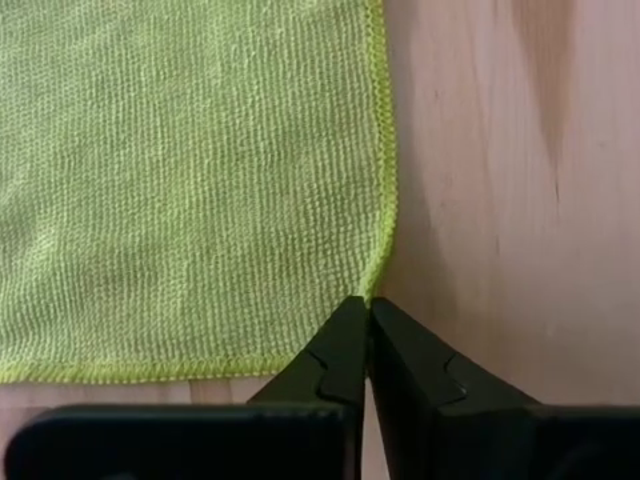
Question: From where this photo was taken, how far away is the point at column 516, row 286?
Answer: 11.1 centimetres

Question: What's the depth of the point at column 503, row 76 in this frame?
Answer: 11.5 centimetres

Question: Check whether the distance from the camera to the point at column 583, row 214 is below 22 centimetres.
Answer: Yes

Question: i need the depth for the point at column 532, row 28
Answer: 11.5 centimetres

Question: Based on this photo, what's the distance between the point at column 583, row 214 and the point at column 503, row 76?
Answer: 4.2 centimetres

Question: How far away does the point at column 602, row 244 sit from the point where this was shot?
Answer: 10.9 centimetres

